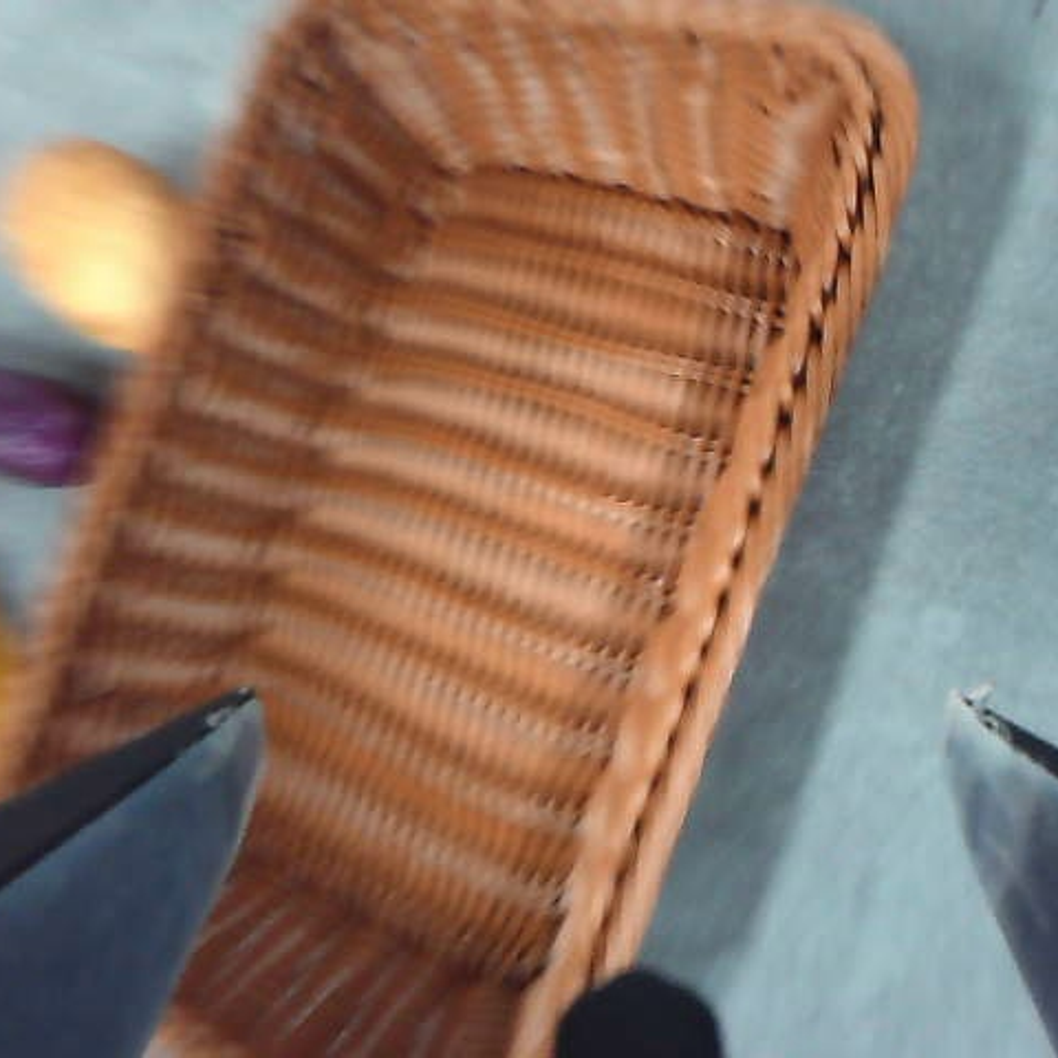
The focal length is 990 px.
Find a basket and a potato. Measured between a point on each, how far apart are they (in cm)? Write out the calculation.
Basket: pixel (501, 532), depth: about 30.2 cm
Potato: pixel (91, 241), depth: about 30.7 cm
Offset in the image plane: about 15.5 cm
Depth offset = 30.7 - 30.2 = 0.5 cm
Distance = sqrt(offset in the image plane^2 + depth offset^2) = sqrt(15.5^2 + 0.5^2) = 15.5 cm
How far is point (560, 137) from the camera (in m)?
0.292
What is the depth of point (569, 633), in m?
0.291
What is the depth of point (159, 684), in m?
0.292
